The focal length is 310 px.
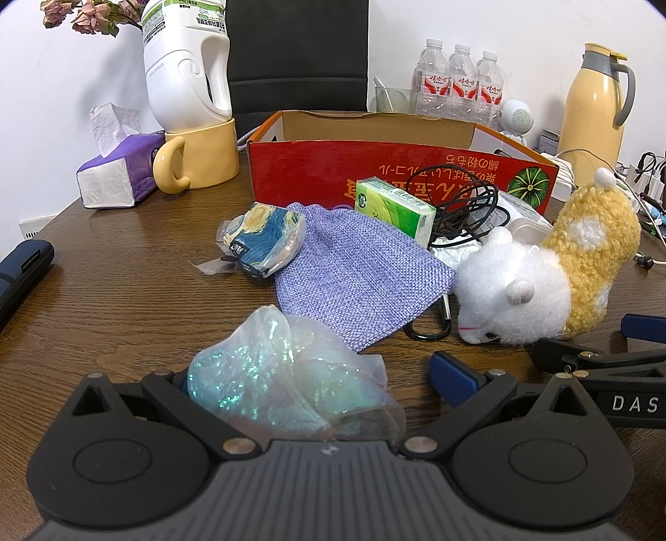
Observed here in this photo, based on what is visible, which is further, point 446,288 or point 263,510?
point 446,288

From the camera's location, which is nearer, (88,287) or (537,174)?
(88,287)

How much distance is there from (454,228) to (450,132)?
12.56 inches

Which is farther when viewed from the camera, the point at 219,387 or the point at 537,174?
the point at 537,174

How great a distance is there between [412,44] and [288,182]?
0.491m

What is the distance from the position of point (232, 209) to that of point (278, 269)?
0.458ft

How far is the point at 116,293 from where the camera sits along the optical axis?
0.656ft

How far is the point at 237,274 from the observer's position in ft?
0.715

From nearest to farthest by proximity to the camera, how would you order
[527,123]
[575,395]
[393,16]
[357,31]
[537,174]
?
1. [575,395]
2. [537,174]
3. [357,31]
4. [393,16]
5. [527,123]

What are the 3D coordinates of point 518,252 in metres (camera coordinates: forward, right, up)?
(0.134, 0.092, 0.013)

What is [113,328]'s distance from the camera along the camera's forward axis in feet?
0.564

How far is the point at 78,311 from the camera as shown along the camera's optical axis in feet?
0.596

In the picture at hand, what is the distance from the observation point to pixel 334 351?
0.347ft

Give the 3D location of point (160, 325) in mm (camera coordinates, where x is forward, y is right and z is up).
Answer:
(177, -109, -30)

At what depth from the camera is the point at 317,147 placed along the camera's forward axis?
250 mm

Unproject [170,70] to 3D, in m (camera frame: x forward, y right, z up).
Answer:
(0.258, -0.181, 0.235)

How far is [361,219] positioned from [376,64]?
20.04 inches

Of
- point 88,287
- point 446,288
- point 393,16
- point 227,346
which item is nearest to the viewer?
point 227,346

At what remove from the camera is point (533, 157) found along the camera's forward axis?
0.999 ft

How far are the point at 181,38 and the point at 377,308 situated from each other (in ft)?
1.199

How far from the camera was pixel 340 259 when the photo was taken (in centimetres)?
19.5

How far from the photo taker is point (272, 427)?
0.082 meters

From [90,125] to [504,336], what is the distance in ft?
3.078
